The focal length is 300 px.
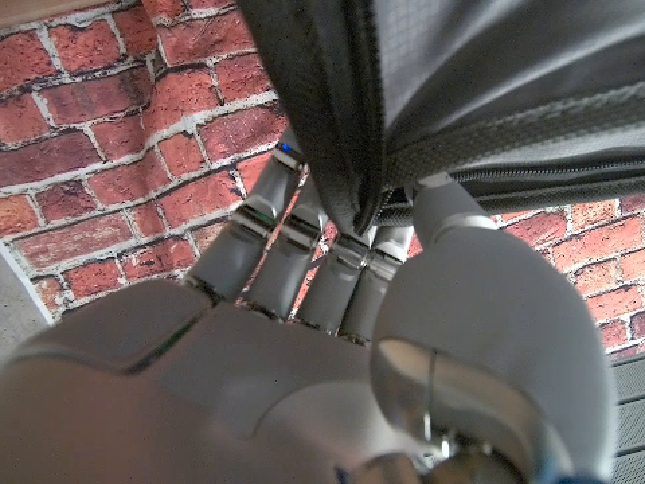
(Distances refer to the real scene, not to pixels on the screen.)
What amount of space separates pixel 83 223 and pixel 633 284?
44.11 inches

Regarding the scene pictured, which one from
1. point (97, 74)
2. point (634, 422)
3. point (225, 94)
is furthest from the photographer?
point (634, 422)

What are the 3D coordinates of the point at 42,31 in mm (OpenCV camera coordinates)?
(-435, -304, 522)

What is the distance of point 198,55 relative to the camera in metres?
0.484

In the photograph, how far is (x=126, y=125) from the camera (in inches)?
22.62

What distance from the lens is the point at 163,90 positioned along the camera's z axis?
1.604ft

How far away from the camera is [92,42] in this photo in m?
0.534

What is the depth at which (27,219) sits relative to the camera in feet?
1.926

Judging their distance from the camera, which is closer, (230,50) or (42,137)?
(230,50)

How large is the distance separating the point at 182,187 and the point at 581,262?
2.612ft

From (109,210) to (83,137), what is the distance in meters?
0.121

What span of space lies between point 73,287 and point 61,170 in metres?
0.206

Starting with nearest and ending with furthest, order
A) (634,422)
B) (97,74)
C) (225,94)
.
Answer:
(225,94)
(97,74)
(634,422)

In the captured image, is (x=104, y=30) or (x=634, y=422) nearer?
(x=104, y=30)

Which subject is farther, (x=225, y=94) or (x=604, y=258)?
(x=604, y=258)

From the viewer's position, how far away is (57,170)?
0.579 meters

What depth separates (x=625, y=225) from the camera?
0.562 m

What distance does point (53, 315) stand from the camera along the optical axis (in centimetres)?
62.7

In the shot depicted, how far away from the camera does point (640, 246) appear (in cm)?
56.6

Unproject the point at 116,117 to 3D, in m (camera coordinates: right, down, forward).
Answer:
(-0.360, -0.202, 0.570)

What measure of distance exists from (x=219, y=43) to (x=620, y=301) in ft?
2.974

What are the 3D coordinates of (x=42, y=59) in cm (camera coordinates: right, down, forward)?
(-44.6, -26.9, 53.2)

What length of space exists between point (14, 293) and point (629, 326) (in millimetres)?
1234
